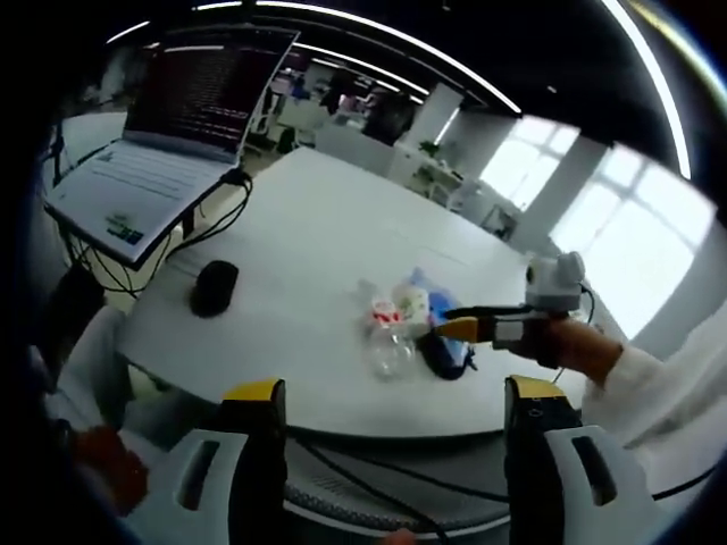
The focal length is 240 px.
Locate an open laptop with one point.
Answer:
[169, 148]

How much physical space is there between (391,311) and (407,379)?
115 millimetres

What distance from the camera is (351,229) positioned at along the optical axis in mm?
628

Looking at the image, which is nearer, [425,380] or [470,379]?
[425,380]

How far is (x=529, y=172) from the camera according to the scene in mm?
3097

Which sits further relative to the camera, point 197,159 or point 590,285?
point 590,285

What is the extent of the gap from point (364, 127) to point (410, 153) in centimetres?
78.1

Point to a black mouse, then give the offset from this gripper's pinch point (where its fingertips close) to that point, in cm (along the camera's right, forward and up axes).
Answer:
[214,286], offset (-25.1, 16.1, 4.0)

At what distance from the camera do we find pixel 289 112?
12.530 feet

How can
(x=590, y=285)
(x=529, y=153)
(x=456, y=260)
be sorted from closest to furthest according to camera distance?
1. (x=456, y=260)
2. (x=590, y=285)
3. (x=529, y=153)

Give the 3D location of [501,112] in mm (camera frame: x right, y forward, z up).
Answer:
(2499, 3939, 3676)

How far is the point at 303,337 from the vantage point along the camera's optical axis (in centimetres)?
33.3

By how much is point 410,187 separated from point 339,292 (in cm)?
323.1

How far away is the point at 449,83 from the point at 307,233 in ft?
19.71

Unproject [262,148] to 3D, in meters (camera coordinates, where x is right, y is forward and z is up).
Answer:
(-1.747, 2.670, 1.838)

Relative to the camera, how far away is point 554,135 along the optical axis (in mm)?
2640

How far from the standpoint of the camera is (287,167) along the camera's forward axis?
29.88 inches

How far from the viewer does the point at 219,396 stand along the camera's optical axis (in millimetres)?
208

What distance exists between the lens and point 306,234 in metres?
0.52
